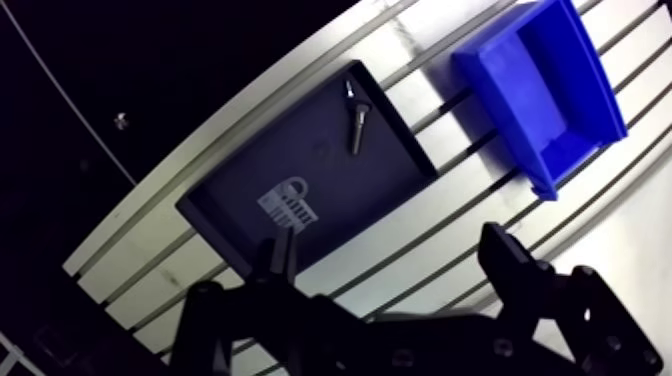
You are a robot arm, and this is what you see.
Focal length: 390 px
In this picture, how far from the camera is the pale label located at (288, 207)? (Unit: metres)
0.363 metres.
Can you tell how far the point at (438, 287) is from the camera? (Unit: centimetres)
40.8 centimetres.
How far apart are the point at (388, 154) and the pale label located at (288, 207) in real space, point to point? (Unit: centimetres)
10.6 centimetres.
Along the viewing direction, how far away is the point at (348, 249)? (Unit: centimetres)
38.8 centimetres.
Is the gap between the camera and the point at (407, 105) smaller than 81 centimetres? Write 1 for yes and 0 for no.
1
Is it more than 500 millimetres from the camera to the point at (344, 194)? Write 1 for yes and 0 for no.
0
